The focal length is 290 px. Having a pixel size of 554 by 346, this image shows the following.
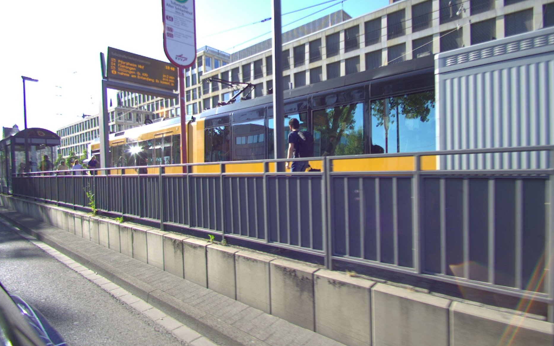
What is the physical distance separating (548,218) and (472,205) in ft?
1.15

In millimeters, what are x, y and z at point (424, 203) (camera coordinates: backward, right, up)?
(-2040, 1012, -202)

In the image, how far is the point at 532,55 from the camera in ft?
6.22

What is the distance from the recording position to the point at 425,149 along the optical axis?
6.33 m

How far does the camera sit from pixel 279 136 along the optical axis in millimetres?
3015

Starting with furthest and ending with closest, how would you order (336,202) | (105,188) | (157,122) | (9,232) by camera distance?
1. (157,122)
2. (9,232)
3. (105,188)
4. (336,202)

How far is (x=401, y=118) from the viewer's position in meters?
8.95

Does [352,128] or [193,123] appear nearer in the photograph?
[352,128]

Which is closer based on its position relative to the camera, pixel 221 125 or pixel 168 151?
pixel 221 125

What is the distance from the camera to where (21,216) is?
1004 centimetres

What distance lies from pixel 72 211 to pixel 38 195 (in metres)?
3.60

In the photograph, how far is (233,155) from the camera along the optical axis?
10352 millimetres

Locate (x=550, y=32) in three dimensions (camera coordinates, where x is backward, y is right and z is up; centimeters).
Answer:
(-183, 166, 83)

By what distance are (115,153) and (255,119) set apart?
38.7 ft

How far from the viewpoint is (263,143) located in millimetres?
9178

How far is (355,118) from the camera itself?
32.4 feet

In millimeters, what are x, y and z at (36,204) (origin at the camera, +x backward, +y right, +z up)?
(-9095, -7530, -954)

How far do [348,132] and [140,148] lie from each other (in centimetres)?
840

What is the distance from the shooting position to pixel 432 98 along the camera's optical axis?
844 cm

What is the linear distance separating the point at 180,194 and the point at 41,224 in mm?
7092

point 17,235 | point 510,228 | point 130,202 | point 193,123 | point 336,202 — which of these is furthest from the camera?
point 193,123

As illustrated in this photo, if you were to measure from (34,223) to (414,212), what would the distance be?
10476 mm

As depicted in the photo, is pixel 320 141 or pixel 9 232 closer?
pixel 320 141
